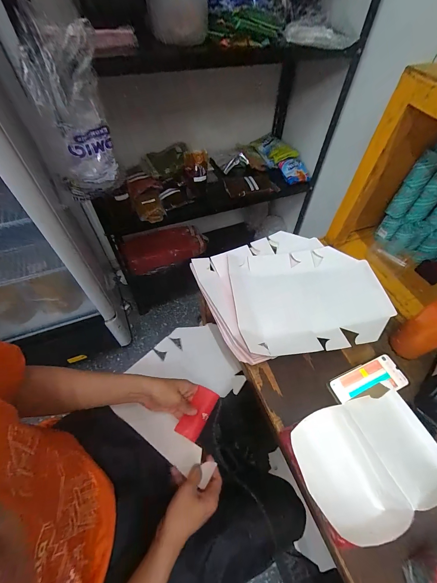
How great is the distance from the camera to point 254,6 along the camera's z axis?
2.493 feet

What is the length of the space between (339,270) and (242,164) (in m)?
0.940

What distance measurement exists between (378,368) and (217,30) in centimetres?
97.3

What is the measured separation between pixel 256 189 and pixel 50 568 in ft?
4.352

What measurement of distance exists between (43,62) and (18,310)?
0.813 meters

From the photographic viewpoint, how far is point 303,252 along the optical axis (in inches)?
26.79

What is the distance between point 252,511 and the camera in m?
0.493

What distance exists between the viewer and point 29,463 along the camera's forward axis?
364mm

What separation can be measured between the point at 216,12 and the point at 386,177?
67.2cm

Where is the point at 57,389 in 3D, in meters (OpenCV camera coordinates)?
(-0.278, 0.174, 0.454)

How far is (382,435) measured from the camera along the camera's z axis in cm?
42.3

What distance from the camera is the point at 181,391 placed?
0.541 metres

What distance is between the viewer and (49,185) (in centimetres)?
89.8

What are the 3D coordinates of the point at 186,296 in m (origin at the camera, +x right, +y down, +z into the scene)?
(-0.196, 0.036, 1.625)

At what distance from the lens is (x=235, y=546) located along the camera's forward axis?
0.443m

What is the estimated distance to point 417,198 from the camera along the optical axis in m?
0.663

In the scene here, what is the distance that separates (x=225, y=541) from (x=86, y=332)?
3.203 feet

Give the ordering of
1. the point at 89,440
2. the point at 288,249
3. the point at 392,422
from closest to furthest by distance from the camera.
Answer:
the point at 392,422 < the point at 89,440 < the point at 288,249

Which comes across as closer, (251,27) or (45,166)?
(251,27)

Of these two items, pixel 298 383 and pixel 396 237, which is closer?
pixel 298 383

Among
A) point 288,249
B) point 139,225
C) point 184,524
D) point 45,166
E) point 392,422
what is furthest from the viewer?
point 139,225

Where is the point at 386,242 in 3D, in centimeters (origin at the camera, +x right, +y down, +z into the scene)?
(48.6, -13.8, 73.1)

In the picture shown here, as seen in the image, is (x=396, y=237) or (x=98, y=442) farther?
(x=396, y=237)
